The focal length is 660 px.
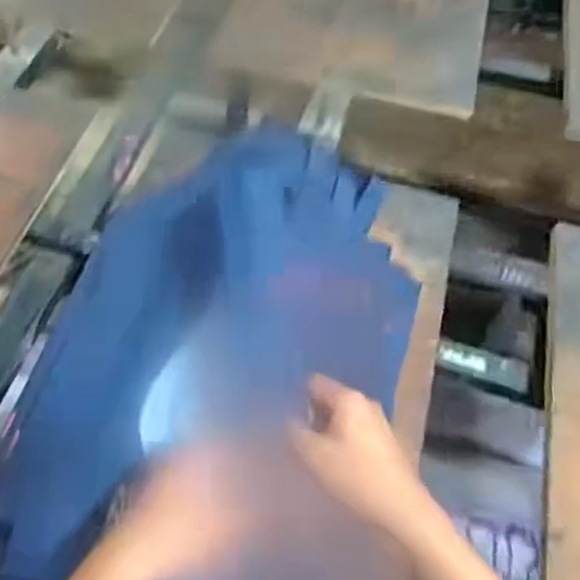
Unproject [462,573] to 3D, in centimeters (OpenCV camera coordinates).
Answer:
(9.8, 16.4, 47.8)

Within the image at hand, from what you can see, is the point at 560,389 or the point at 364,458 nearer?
the point at 364,458

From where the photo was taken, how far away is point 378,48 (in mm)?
1038

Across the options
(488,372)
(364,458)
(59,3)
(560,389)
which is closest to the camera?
(364,458)

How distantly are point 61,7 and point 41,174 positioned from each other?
653 millimetres

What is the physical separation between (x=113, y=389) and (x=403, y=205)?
43.1 cm

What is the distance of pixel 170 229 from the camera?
80.2 centimetres

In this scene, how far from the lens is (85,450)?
0.656 meters

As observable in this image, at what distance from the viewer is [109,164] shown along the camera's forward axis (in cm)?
98.7

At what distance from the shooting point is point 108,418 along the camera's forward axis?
672mm

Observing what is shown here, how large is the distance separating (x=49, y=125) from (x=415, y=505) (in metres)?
0.718

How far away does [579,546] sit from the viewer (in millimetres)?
716

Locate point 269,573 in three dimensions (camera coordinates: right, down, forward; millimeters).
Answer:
(-27, 237, 645)

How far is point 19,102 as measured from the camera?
0.954m

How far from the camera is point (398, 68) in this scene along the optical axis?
1.026m

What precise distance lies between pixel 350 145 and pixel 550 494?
5.509ft

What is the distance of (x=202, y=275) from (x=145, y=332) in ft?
0.323

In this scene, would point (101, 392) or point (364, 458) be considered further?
point (101, 392)

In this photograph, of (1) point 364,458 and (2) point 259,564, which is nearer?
(1) point 364,458

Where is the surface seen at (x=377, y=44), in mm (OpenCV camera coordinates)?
(138, -395, 1039)

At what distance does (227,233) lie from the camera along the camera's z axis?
2.652ft

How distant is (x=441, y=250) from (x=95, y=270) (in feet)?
1.391

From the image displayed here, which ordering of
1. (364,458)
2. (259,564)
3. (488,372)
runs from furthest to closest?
(488,372)
(259,564)
(364,458)
